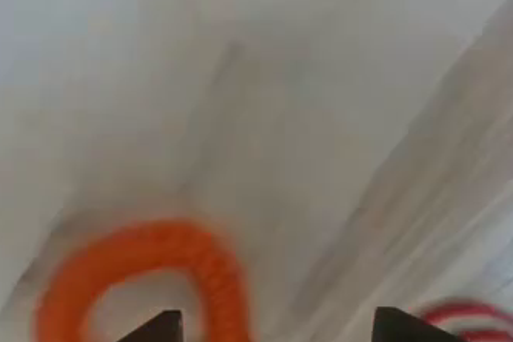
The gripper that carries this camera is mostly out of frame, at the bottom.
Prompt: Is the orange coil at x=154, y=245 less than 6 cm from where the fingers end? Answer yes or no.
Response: yes

